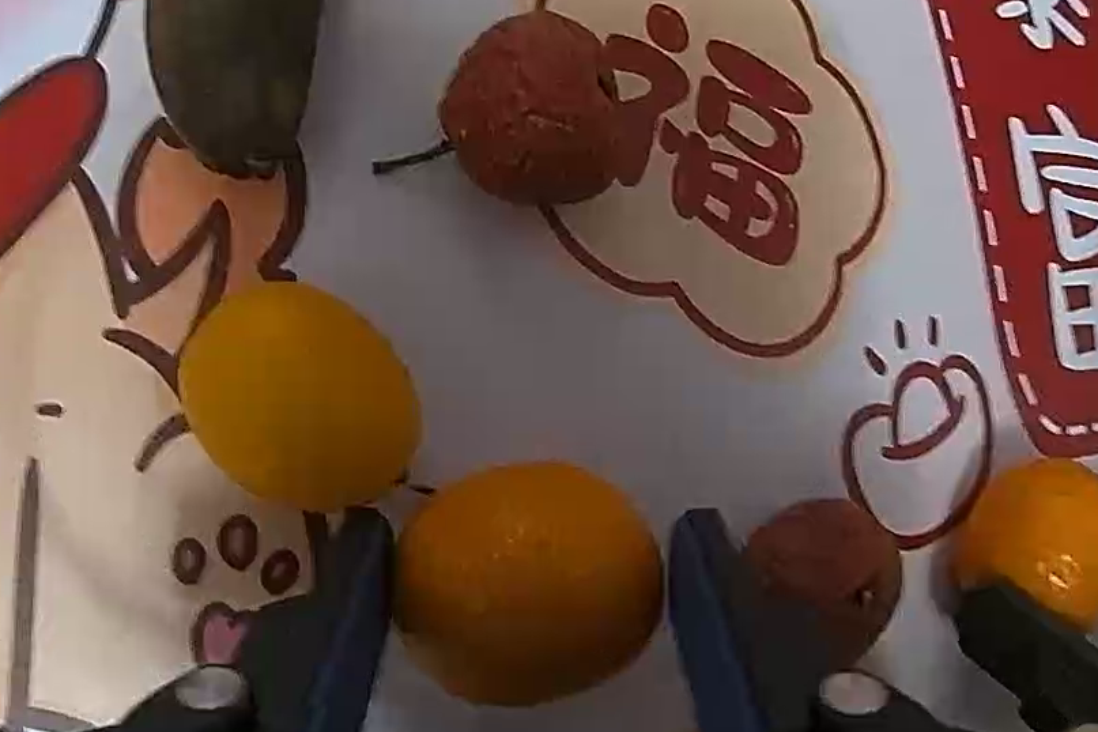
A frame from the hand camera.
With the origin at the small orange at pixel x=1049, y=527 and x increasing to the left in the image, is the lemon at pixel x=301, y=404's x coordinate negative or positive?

positive

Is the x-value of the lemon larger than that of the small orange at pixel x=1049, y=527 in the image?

no

